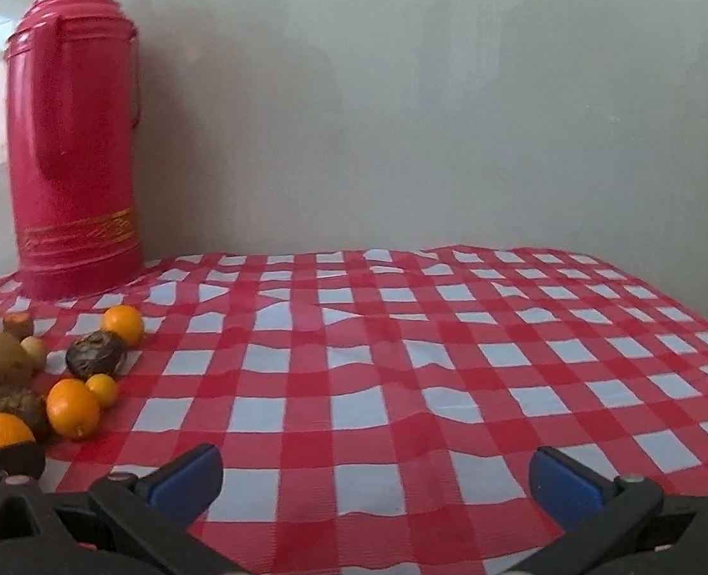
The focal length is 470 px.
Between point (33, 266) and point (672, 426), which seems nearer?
point (672, 426)

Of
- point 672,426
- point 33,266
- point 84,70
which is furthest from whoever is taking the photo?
point 33,266

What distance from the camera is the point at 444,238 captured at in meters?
0.601

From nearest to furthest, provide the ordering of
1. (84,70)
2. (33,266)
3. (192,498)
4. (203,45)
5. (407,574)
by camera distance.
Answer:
(192,498) → (407,574) → (84,70) → (33,266) → (203,45)

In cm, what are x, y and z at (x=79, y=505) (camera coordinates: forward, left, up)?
(7.4, 5.4, -4.1)

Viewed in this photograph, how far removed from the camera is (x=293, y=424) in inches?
9.66

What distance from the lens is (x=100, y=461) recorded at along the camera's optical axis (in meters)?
0.206

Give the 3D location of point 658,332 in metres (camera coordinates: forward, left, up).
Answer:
(0.354, -0.267, -0.034)

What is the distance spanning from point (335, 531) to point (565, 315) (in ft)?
0.987

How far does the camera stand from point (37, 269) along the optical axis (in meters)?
0.408

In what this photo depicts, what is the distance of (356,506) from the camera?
0.186m

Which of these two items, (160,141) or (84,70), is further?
(160,141)

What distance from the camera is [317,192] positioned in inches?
22.48

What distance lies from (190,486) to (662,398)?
0.288 meters

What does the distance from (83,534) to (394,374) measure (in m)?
0.236

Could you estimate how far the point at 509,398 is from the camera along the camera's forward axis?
266 millimetres

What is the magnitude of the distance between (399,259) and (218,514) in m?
0.392

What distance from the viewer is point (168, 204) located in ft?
1.826

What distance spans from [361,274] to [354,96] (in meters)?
0.224

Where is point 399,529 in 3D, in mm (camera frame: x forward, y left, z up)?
(173, -18, -97)

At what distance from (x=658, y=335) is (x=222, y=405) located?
0.353 m

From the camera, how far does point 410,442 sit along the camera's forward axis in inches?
8.95

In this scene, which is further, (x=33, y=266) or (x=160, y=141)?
(x=160, y=141)
